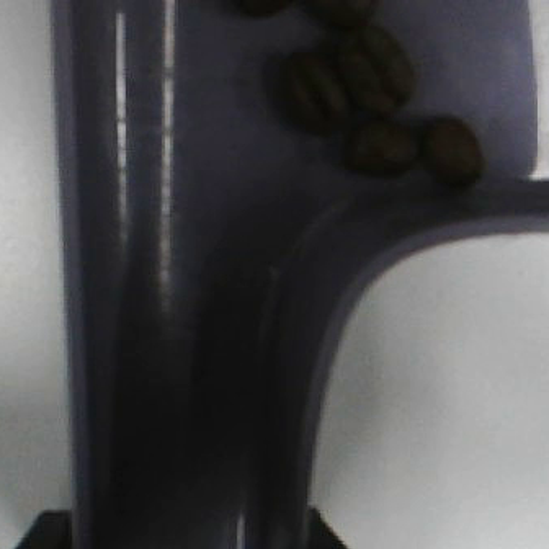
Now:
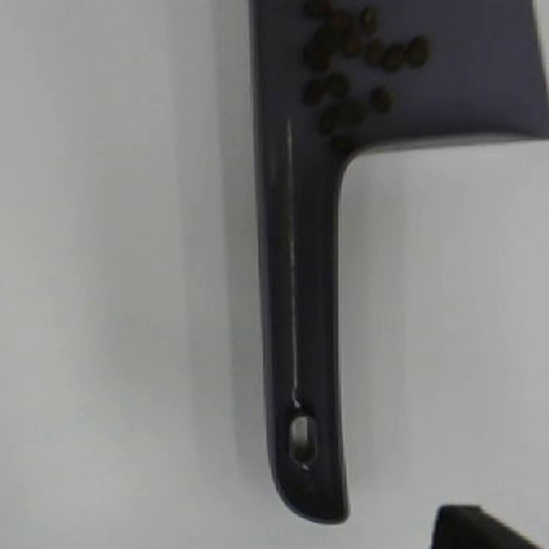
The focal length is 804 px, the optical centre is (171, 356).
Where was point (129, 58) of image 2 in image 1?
out of view
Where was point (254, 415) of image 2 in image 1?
out of view
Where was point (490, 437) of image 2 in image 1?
out of view
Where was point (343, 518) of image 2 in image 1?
out of view
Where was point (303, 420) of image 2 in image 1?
out of view
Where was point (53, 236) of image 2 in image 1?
out of view
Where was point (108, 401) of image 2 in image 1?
out of view
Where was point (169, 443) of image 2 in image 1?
out of view
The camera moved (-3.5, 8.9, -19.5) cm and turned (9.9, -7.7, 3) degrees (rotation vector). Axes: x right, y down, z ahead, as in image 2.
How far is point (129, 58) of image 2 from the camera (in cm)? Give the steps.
In image 1: out of view, so can't triangulate
Estimated depth ≈ 30.2 cm
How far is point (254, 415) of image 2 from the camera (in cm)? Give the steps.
In image 1: out of view, so can't triangulate
Estimated depth ≈ 32.8 cm
